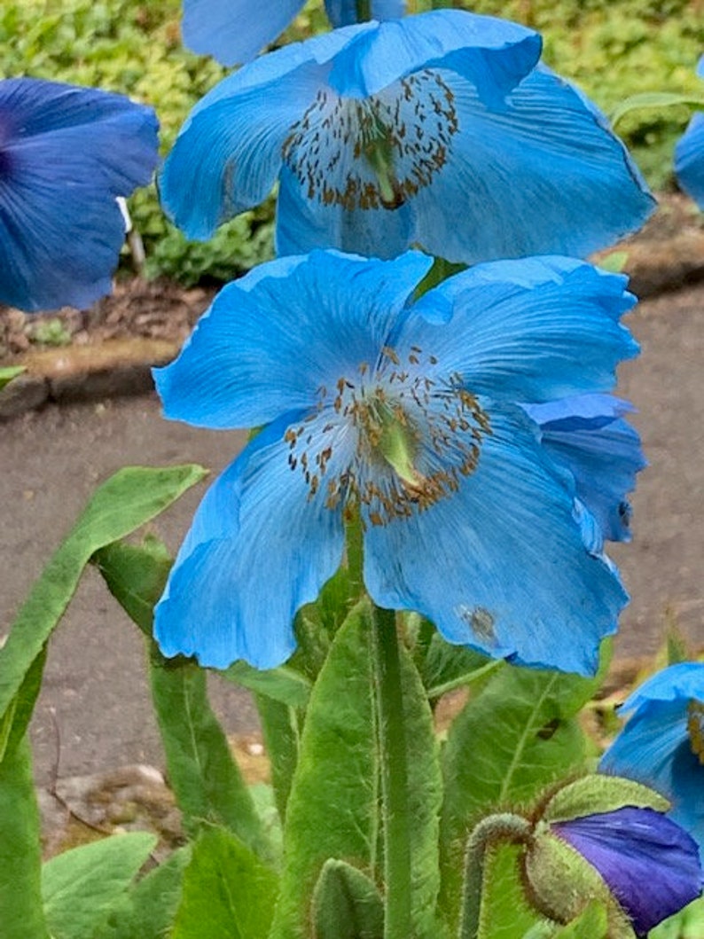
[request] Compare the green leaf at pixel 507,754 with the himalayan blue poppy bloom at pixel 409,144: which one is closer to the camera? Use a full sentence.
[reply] The green leaf at pixel 507,754 and the himalayan blue poppy bloom at pixel 409,144 differ in depth, and the closer of them is the himalayan blue poppy bloom.
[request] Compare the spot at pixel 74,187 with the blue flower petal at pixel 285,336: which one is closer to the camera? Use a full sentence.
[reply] The spot at pixel 74,187 and the blue flower petal at pixel 285,336 differ in depth, and the closer of them is the blue flower petal at pixel 285,336.
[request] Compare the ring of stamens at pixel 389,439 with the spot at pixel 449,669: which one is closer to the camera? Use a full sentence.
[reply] The ring of stamens at pixel 389,439 and the spot at pixel 449,669 differ in depth, and the closer of them is the ring of stamens at pixel 389,439.
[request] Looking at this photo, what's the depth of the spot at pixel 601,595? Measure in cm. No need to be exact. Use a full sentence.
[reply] In camera coordinates, the spot at pixel 601,595 has a depth of 46 centimetres.
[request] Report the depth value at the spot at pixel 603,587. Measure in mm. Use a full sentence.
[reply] Looking through the camera, the spot at pixel 603,587 is about 455 millimetres away.
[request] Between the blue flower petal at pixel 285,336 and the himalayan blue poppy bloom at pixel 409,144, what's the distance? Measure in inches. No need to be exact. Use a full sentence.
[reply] From the blue flower petal at pixel 285,336 to the himalayan blue poppy bloom at pixel 409,144 it is 3 inches.
